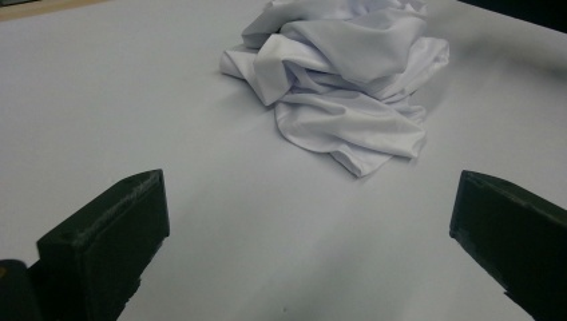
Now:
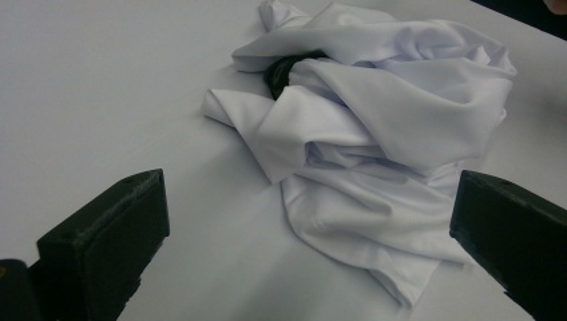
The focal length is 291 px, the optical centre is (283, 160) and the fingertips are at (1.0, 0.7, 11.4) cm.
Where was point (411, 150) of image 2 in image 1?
[355, 67]
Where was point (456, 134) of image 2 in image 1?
[383, 52]
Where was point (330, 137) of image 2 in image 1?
[300, 58]
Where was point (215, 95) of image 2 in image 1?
[229, 54]
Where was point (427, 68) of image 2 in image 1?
[367, 17]
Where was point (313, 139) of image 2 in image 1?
[287, 58]
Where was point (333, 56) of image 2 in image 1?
[306, 19]
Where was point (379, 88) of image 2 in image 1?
[331, 28]
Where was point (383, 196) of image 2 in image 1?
[342, 104]
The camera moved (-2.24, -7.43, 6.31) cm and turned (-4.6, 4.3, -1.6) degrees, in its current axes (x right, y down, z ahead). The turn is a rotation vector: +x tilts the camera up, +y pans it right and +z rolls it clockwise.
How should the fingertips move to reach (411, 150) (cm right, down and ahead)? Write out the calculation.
Same point in image 1: (355, 67)
Lens distortion: small
Corrected for the turn = (355, 67) rotated by (4.6, -4.3, 1.6) degrees = (337, 44)
Disparity in y = 44 - 150 = -106 px
Pixels from centre = 44 - 160 = -116 px
Depth = (focal length · move down - pixels from centre · move ahead) / disparity = (291 · (-7.43) - (-116) · 6.31) / (-106) = (-2162.13 - (-731.96)) / (-106) = -1430.17 / (-106) = 13.5 cm
Right of the camera = (x - centre x) · depth / focal length = (411 - 283) · 13.5 / 291 = 5.9 cm
Down from the camera = (y - centre y) · depth / focal length = (150 - 160) · 13.5 / 291 = -0.5 cm
From the fingertips = (right, down, depth) - fingertips = (5.9, -0.5, 13.5) - (1.0, 0.7, 11.4) = (4.9, -1.2, 2.1) cm
Would closing now pinch that exact spot? no
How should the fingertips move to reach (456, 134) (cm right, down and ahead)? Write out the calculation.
Same point in image 1: (383, 52)
Lens distortion: small
Corrected for the turn = (383, 52) rotated by (4.6, -4.3, 1.6) degrees = (365, 30)
Disparity in y = 30 - 134 = -104 px
Pixels from centre = 30 - 160 = -130 px
Depth = (focal length · move down - pixels from centre · move ahead) / disparity = (291 · (-7.43) - (-130) · 6.31) / (-104) = (-2162.13 - (-820.3)) / (-104) = -1341.83 / (-104) = 12.9 cm
Right of the camera = (x - centre x) · depth / focal length = (456 - 283) · 12.9 / 291 = 7.7 cm
Down from the camera = (y - centre y) · depth / focal length = (134 - 160) · 12.9 / 291 = -1.2 cm
From the fingertips = (right, down, depth) - fingertips = (7.7, -1.2, 12.9) - (1.0, 0.7, 11.4) = (6.7, -1.9, 1.5) cm
Would closing now pinch that exact spot? no
